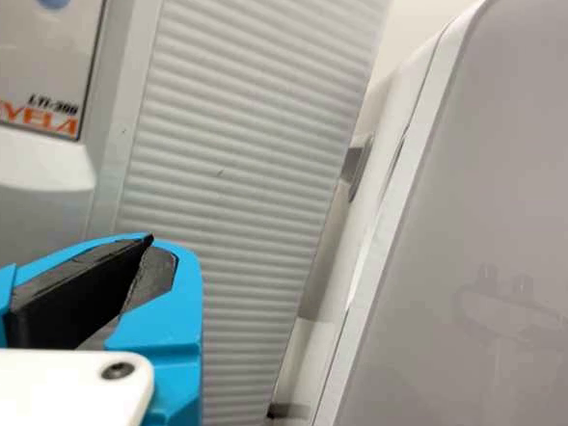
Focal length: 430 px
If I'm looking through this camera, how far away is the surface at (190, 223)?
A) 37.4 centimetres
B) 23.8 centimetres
B)
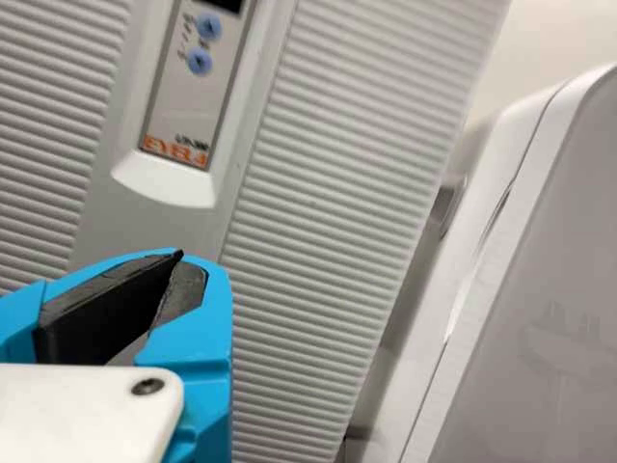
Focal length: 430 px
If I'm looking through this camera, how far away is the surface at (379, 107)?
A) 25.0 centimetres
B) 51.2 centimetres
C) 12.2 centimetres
A)
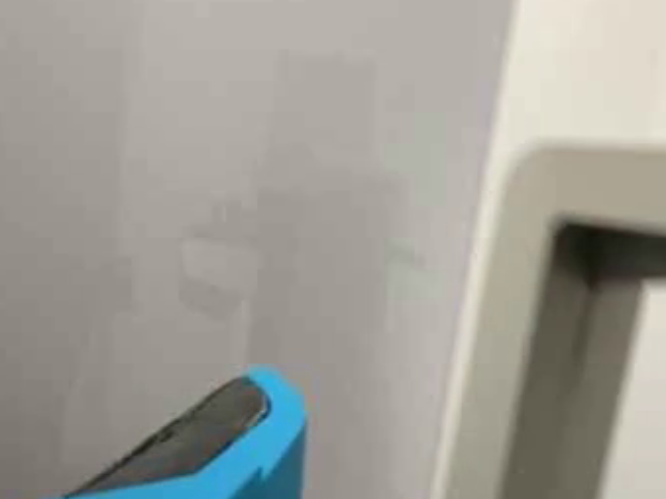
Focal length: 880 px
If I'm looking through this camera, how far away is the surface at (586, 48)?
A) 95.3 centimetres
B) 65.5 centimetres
B)
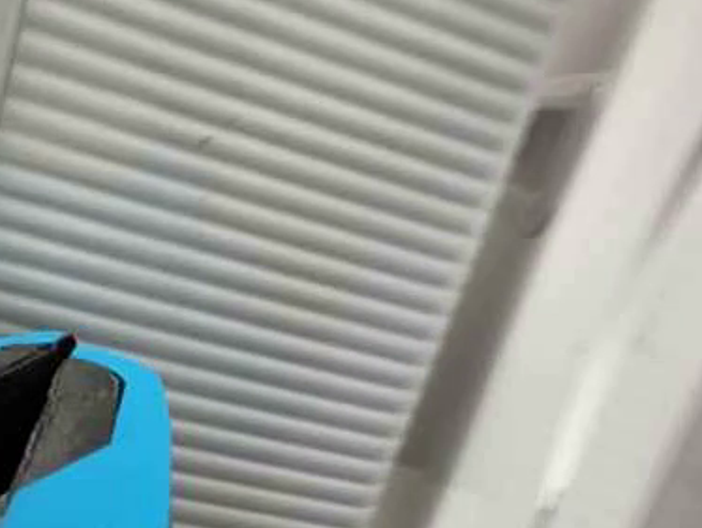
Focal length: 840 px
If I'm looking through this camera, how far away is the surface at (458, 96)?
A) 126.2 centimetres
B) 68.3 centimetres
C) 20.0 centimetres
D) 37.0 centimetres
C)
